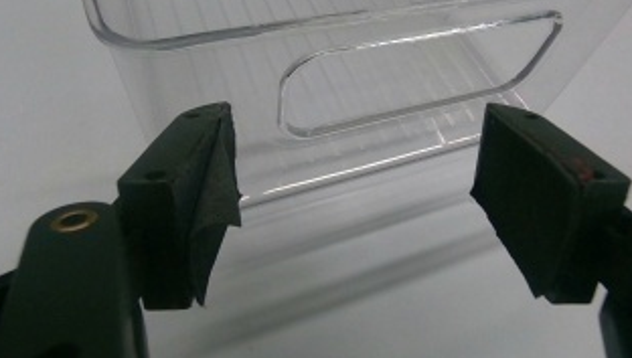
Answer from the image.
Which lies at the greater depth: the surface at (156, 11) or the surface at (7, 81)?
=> the surface at (156, 11)
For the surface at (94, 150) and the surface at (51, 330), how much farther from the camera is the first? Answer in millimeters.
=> ~106 mm
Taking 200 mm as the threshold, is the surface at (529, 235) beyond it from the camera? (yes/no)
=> no
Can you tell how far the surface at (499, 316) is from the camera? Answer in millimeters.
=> ~147 mm
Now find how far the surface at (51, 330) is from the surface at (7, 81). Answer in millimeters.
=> ~157 mm
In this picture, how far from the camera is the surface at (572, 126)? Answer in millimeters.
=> ~193 mm
